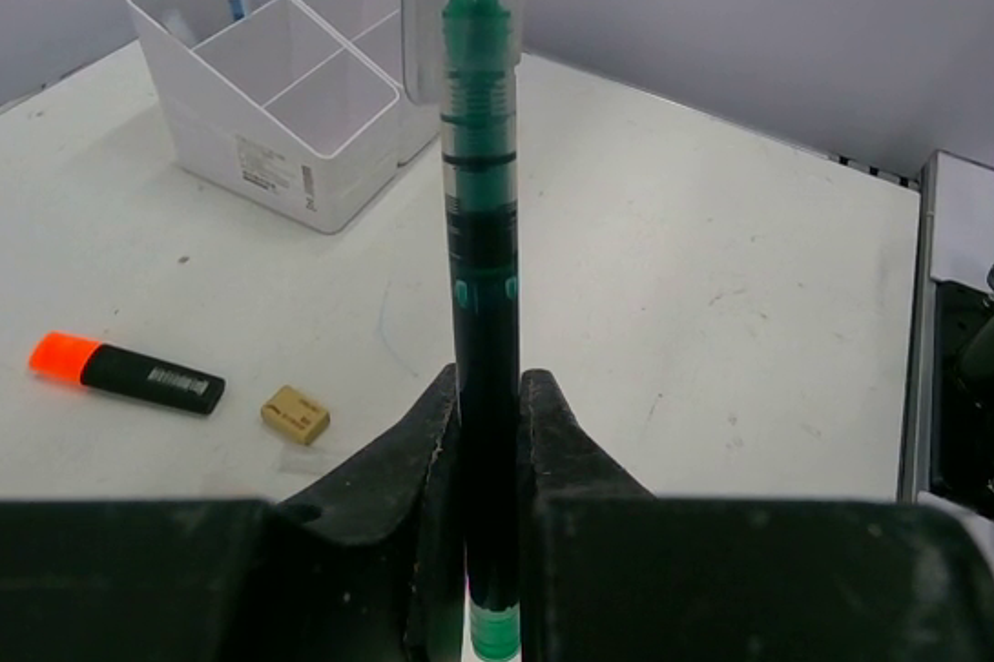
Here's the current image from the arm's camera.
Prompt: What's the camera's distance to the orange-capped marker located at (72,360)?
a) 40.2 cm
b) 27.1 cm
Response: a

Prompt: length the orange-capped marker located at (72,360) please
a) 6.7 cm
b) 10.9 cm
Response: b

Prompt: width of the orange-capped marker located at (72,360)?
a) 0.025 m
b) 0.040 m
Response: a

